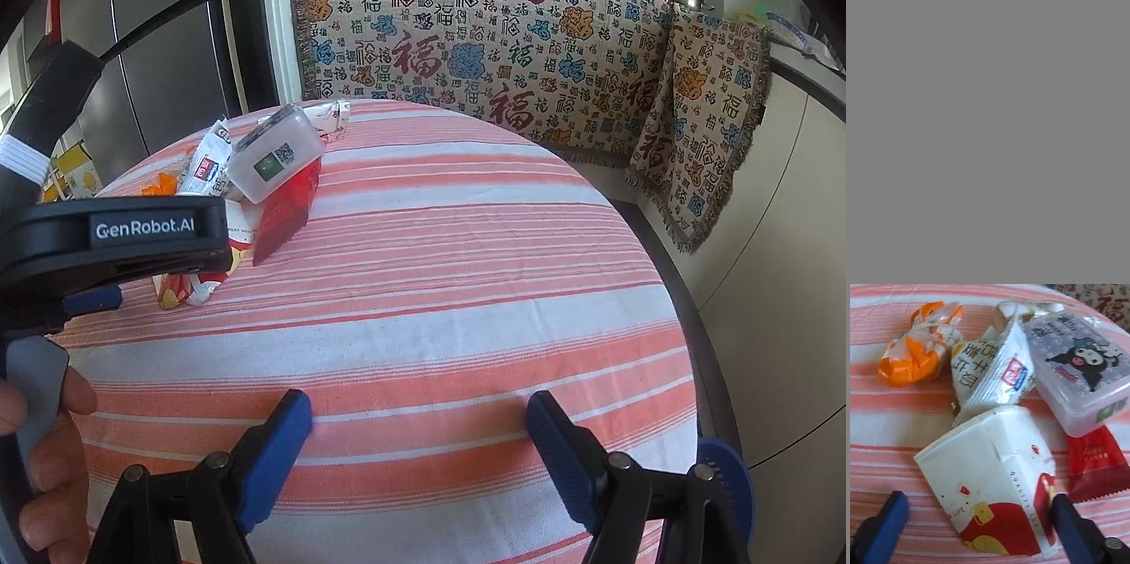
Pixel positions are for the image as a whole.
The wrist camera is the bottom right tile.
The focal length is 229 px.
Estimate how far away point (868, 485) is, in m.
0.115
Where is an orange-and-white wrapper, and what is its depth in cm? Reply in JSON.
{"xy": [921, 347], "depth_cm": 13.3}
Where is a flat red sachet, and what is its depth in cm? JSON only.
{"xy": [1096, 466], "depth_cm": 11.8}
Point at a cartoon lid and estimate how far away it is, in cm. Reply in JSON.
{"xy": [1089, 373], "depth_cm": 10.8}
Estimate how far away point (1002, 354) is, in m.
0.115
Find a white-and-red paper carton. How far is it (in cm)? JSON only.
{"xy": [999, 477], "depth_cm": 10.1}
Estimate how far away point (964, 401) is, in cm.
11.6
